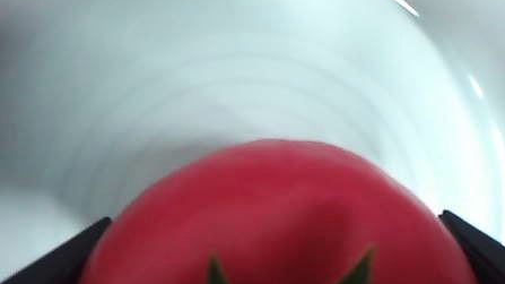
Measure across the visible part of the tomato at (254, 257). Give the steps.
Actual span ≈ 6.6 cm
Endpoints: (89, 257), (464, 257)
Span in pixels = 464 - 89 = 375 px
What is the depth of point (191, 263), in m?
0.077
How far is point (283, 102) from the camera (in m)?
0.139
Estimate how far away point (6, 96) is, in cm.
12.9
